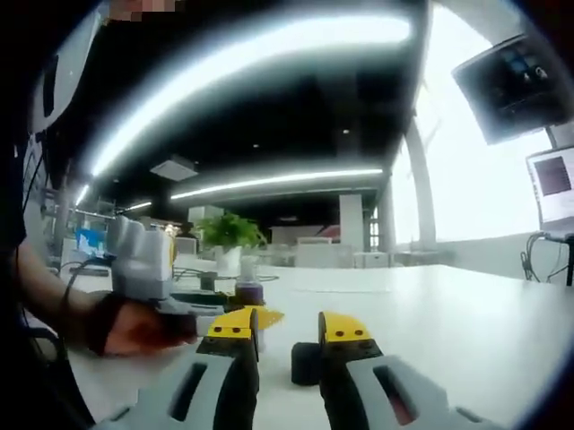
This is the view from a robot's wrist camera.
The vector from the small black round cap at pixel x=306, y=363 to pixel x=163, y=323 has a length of fourteen centimetres.
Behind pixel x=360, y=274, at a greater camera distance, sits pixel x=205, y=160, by two hundred fifty-two centimetres.
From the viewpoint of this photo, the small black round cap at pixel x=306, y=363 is fourteen centimetres away.
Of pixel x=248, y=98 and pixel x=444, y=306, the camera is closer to pixel x=444, y=306.
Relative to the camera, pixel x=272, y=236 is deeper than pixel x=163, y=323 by five hundred eight centimetres.
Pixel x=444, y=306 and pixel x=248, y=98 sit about two hundred sixty-seven centimetres from each other.
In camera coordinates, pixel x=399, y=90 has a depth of one hundred eighty centimetres.
